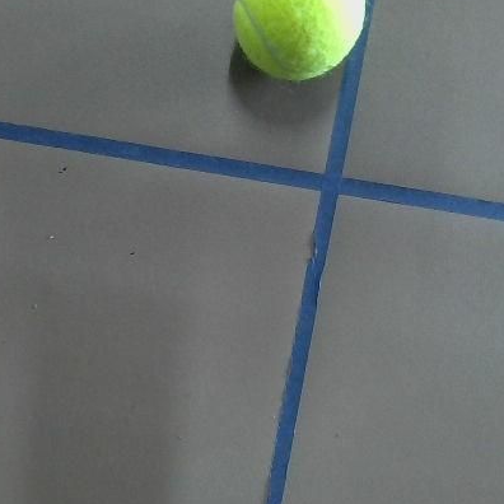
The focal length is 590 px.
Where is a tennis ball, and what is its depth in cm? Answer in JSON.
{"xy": [295, 33], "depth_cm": 28.7}
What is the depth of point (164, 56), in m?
0.349
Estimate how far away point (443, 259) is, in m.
0.345
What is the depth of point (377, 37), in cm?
34.2
